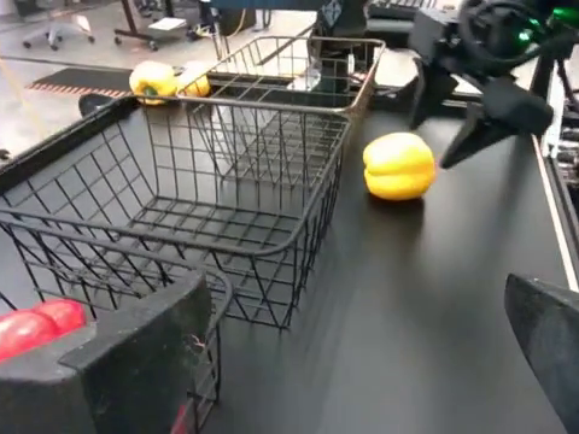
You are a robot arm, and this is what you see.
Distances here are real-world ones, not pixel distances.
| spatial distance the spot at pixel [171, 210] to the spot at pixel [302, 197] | 16.5 centimetres |
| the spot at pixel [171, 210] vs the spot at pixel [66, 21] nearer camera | The spot at pixel [171, 210] |
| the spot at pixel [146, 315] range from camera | 8.0 centimetres |
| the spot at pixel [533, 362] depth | 8.9 centimetres |
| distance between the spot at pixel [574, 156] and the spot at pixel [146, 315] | 78.5 centimetres |
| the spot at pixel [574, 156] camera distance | 64.2 centimetres |
